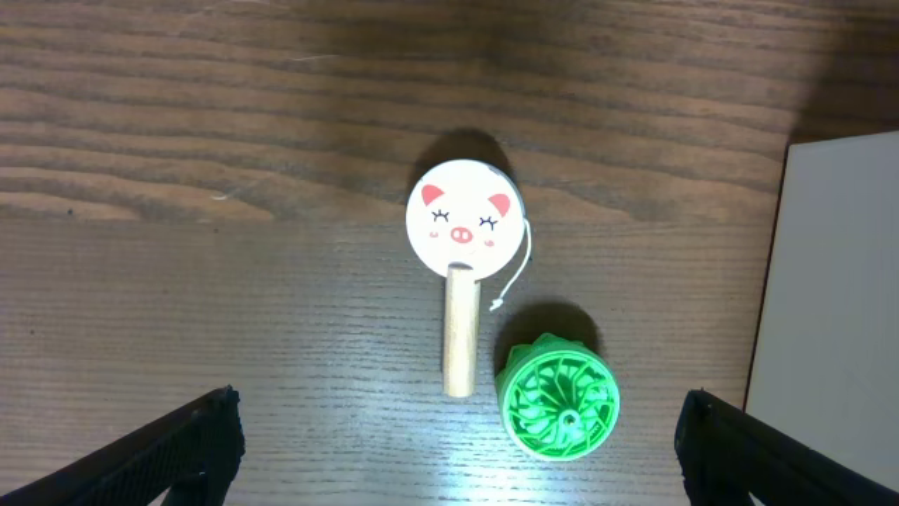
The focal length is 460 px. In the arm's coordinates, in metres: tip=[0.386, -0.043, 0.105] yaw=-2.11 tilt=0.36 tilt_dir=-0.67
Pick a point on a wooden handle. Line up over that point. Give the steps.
Wooden handle: pixel (464, 287)
Spot straight below the gripper: (438, 301)
Error right in the image ≈ 0.010 m
Error up in the image ≈ 0.011 m
Image right, in the arm's axes = (cos(yaw), sin(yaw)) = (cos(-2.11), sin(-2.11)) = (-0.513, -0.858)
Image up, in the arm's axes = (-sin(yaw), cos(yaw)) = (0.858, -0.513)
Move = error right × image right + error up × image up = 0.010 × (-0.513, -0.858) + 0.011 × (0.858, -0.513) = (0.004, -0.014) m
New position = tip + move = (0.386, -0.043) + (0.004, -0.014) = (0.390, -0.057) m
Distance to move = √(0.004² + (-0.014)²) = 0.015 m
Lined up before moving (within 0.02 m)? 0.015 < 0.02, so yes
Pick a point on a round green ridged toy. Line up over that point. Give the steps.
Round green ridged toy: pixel (556, 387)
Spot straight below the gripper: (438, 301)
Error right in the image ≈ 0.049 m
Error up in the image ≈ -0.031 m
Image right, in the arm's axes = (cos(yaw), sin(yaw)) = (cos(-2.11), sin(-2.11)) = (-0.513, -0.858)
Image up, in the arm's axes = (-sin(yaw), cos(yaw)) = (0.858, -0.513)
Move = error right × image right + error up × image up = 0.049 × (-0.513, -0.858) + (-0.031) × (0.858, -0.513) = (-0.052, -0.026) m
New position = tip + move = (0.386, -0.043) + (-0.052, -0.026) = (0.334, -0.069) m
Distance to move = √((-0.052)² + (-0.026)²) = 0.058 m
Lined up before moving (within 0.02 m)? 0.058 ≥ 0.02, so no
